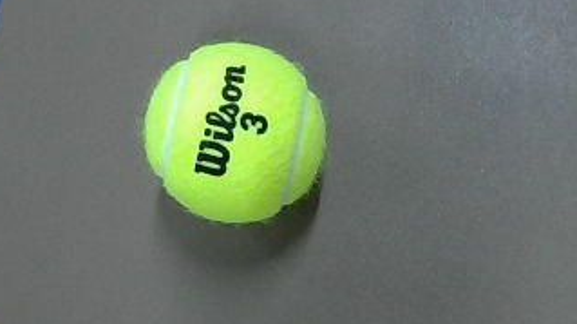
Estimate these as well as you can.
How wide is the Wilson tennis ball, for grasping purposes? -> about 6.4 centimetres
